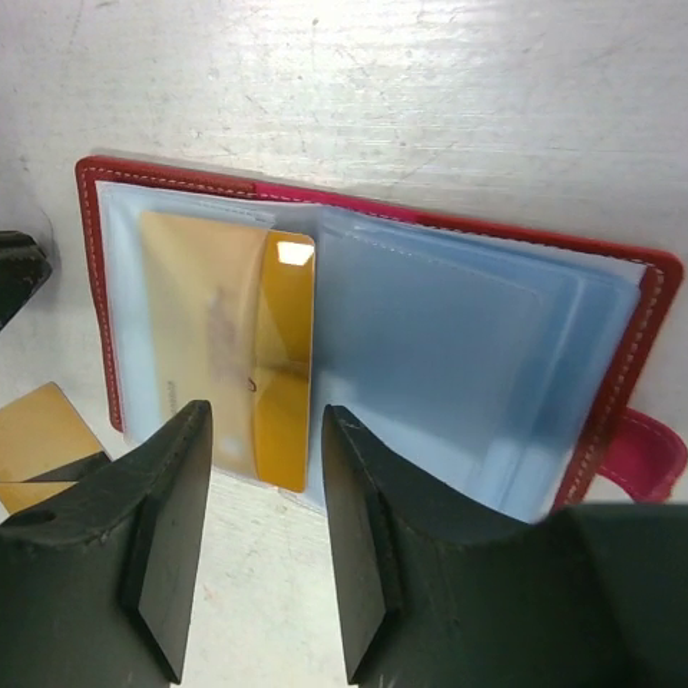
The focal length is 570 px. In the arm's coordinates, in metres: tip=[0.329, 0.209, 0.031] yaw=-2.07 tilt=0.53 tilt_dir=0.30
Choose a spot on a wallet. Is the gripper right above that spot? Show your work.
Wallet: pixel (490, 343)
Going straight down, the gripper lands at: (288, 382)
Error right in the picture: about 0.051 m
Error up in the picture: about 0.021 m
Picture right, in the arm's axes = (cos(yaw), sin(yaw)) = (cos(-2.07), sin(-2.07)) = (-0.479, -0.878)
Picture up, in the arm's axes = (-sin(yaw), cos(yaw)) = (0.878, -0.479)
Move = error right * picture right + error up * picture up = 0.051 * (-0.479, -0.878) + 0.021 * (0.878, -0.479) = (-0.006, -0.055) m
Target = tip + move = (0.329, 0.209) + (-0.006, -0.055) = (0.323, 0.154) m
Length of the move = sqrt((-0.006)^2 + (-0.055)^2) = 0.055 m
Lined up (within 0.02 m)? 0.055 >= 0.02, so no
